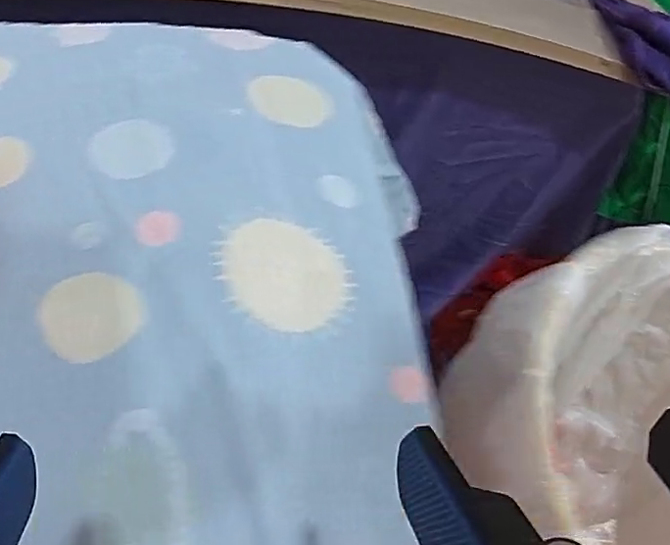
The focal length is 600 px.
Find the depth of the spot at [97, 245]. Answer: 26.2 cm.
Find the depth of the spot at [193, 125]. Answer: 32.5 cm.
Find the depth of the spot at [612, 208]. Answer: 73.1 cm.
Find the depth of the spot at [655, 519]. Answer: 39.6 cm.
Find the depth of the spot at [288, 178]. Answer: 32.1 cm.
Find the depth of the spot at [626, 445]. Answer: 42.4 cm.
